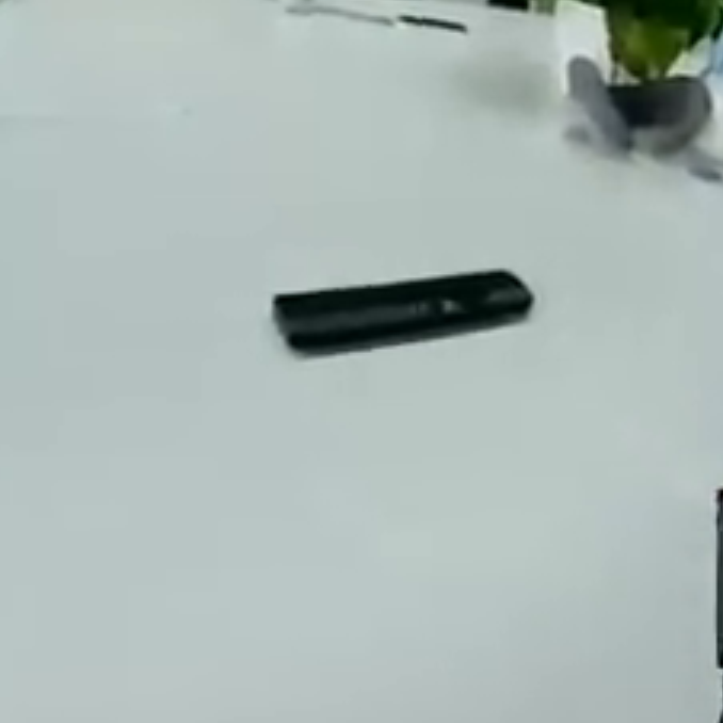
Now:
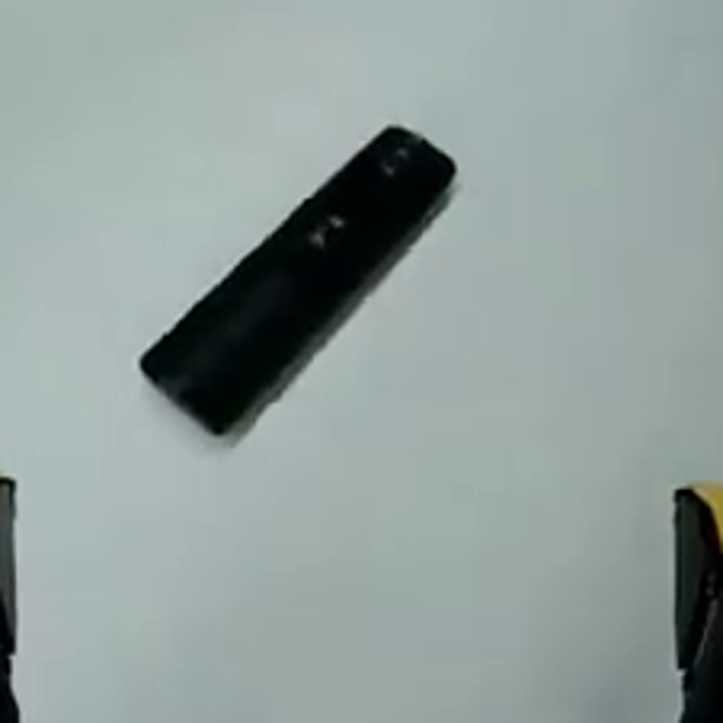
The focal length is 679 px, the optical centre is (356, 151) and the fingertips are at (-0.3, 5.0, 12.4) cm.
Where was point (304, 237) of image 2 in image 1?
[414, 298]
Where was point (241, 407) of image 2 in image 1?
[323, 346]
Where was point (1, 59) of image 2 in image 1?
[272, 175]
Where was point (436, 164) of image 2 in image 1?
[522, 297]
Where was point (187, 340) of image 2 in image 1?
[312, 306]
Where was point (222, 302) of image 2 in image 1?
[342, 300]
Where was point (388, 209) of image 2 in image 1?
[476, 302]
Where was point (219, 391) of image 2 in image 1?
[317, 339]
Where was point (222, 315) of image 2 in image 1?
[340, 307]
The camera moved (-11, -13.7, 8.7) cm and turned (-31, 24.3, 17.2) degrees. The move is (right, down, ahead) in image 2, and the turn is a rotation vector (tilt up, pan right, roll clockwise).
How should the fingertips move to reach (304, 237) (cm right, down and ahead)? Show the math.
Same point in image 1: (414, 298)
Lens distortion: small
Corrected for the turn = (414, 298) rotated by (31, -24.3, -17.2) degrees = (96, -60)
Shift in y = -60 − 237 = -297 px
Pixels from centre = -60 − 151 = -211 px
Depth = (focal length × move down − pixels from centre × move ahead) ÷ shift = (679 × (-13.7) − (-211) × 8.7) ÷ (-297) = (-9302.3 − (-1835.7)) ÷ (-297) = -7466.6 ÷ (-297) = 25.1 cm
Right of the camera = (x − centre x) × depth ÷ focal length = (304 − 356) × 25.1 ÷ 679 = -1.9 cm
Down from the camera = (y − centre y) × depth ÷ focal length = (237 − 151) × 25.1 ÷ 679 = 3.2 cm
Offset = (right, down, depth) − fingertips = (-1.9, 3.2, 25.1) − (-0.3, 5.0, 12.4) = (-1.6, -1.8, 12.7) cm
Between the fingers? no
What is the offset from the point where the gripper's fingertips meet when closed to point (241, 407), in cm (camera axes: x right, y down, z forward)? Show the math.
Same point in image 1: (323, 346)
Lens distortion: large, but it mostly cancels out here
Corrected for the turn = (323, 346) rotated by (31, -24.3, -17.2) degrees = (17, 20)
Shift in y = 20 − 407 = -387 px
Pixels from centre = 20 − 151 = -131 px
Depth = (focal length × move down − pixels from centre × move ahead) ÷ shift = (679 × (-13.7) − (-131) × 8.7) ÷ (-387) = (-9302.3 − (-1139.7)) ÷ (-387) = -8162.6 ÷ (-387) = 21.1 cm
Right of the camera ≈ -3.8 cm
Down from the camera ≈ 8.5 cm
Offset = (right, down, depth) − fingertips = (-3.8, 8.5, 21.1) − (-0.3, 5.0, 12.4) = (-3.5, 3.5, 8.7) cm
Between the fingers? no
